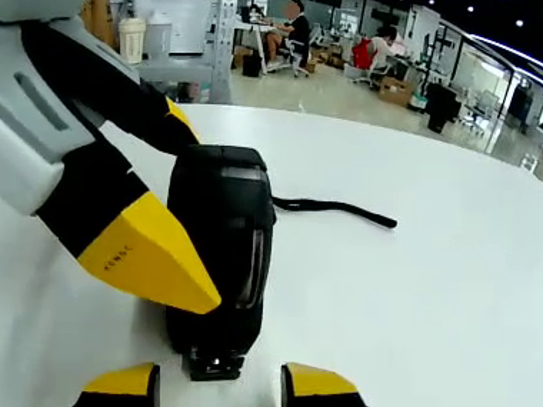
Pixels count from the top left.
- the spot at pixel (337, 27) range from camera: 5.25 m
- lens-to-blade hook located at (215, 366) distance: 0.12 m
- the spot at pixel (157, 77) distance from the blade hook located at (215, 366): 0.88 m
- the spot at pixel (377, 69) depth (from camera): 4.57 m
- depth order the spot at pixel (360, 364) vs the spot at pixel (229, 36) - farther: The spot at pixel (229, 36)
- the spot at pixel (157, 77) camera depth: 0.81 m
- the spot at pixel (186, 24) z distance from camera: 0.88 m
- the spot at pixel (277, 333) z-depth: 0.16 m
